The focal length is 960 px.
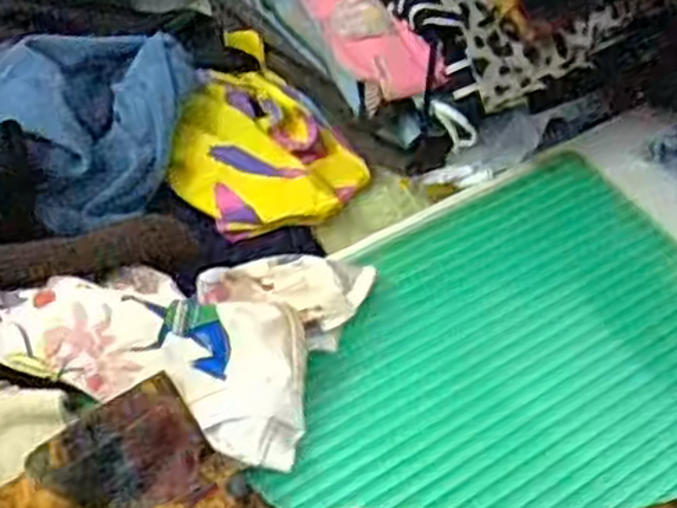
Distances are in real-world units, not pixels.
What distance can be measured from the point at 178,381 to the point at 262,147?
247mm

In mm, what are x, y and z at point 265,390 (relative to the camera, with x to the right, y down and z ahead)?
(-44, 81, 586)

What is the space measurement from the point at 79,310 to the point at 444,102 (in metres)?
0.306

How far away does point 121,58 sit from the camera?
0.726 meters

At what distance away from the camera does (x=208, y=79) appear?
807mm

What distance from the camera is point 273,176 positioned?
737mm

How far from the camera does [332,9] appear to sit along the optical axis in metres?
0.745

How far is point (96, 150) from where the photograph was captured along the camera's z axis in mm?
689

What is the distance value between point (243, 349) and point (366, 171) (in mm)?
227

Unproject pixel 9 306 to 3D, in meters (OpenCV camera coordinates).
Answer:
(-0.200, 0.030, 0.585)

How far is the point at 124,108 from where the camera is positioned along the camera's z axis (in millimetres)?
715

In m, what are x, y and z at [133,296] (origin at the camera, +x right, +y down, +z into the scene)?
(-0.127, 0.025, 0.598)

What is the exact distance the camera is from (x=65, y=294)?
0.593 m

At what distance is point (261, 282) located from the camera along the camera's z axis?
26.10 inches

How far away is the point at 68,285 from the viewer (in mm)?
597
